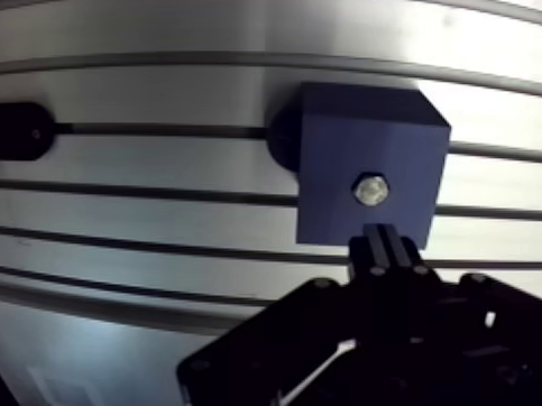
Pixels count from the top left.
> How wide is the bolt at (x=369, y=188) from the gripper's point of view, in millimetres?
19 millimetres
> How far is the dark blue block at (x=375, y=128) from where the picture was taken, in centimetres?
20.4 centimetres
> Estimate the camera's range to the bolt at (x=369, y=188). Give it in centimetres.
21.8 centimetres
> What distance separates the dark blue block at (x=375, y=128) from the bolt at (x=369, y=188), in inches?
1.3 inches
